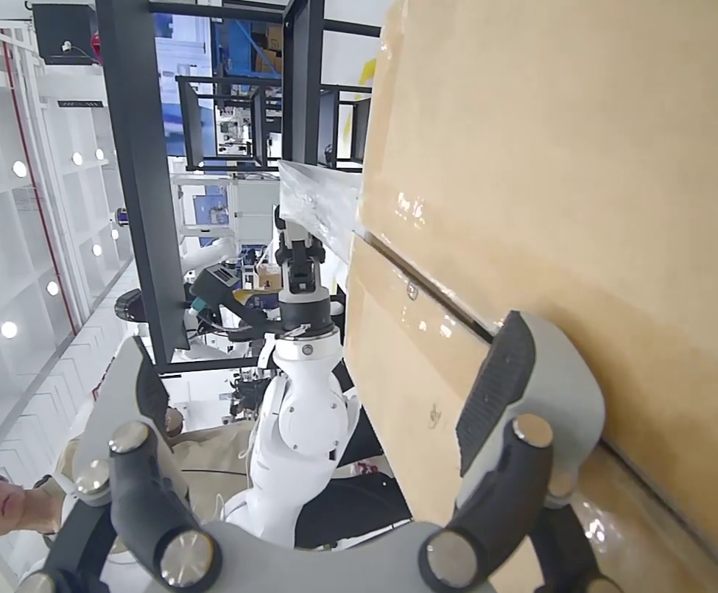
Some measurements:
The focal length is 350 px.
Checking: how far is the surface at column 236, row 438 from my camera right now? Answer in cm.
90.2 centimetres.
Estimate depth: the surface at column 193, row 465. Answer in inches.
34.4 inches.
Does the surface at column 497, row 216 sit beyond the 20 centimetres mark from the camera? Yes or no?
No.
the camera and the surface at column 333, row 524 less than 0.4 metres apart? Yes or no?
No.
